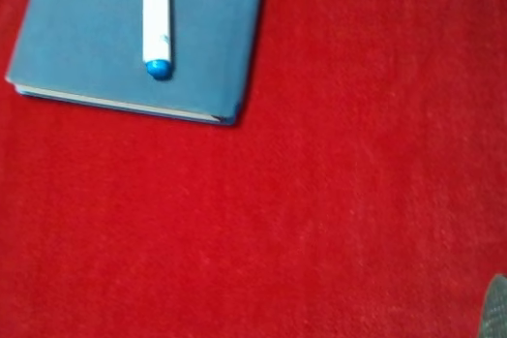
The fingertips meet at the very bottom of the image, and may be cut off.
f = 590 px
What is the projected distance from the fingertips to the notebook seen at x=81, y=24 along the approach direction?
29.9 centimetres
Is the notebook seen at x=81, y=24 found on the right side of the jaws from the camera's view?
no
